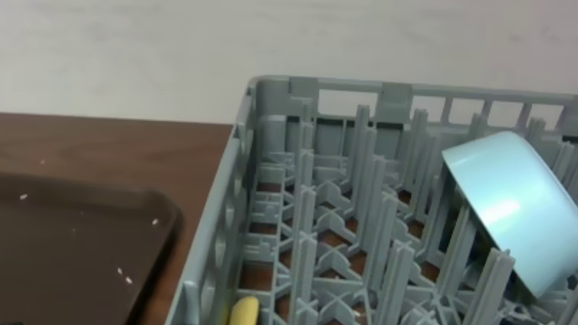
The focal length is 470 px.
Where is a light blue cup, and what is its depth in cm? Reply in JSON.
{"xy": [532, 219], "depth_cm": 27.6}
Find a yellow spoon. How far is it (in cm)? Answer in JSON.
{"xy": [245, 314], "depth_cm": 29.2}
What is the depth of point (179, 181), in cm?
49.0
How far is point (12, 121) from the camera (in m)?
0.607
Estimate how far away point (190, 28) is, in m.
0.562
